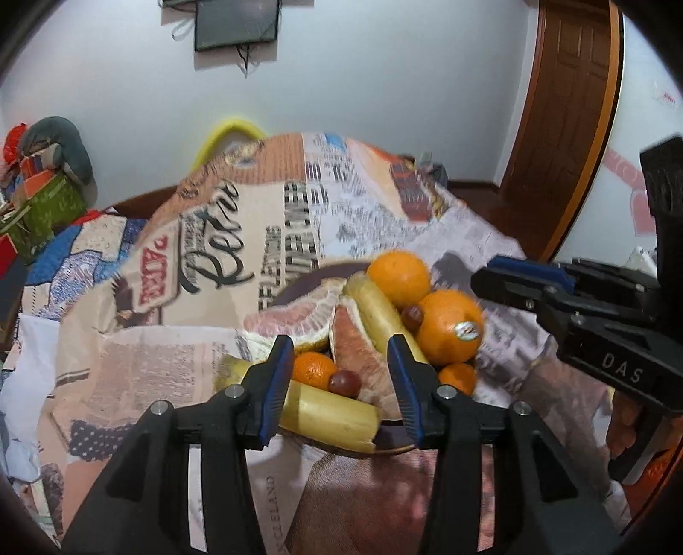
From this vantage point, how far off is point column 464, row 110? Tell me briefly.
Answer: That's 144.5 centimetres.
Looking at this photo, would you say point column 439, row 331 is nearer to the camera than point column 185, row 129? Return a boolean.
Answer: True
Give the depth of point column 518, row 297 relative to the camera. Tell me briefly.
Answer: Approximately 10.8 centimetres.
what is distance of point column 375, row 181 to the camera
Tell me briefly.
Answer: Its depth is about 51.4 centimetres.
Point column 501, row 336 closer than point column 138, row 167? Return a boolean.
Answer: True
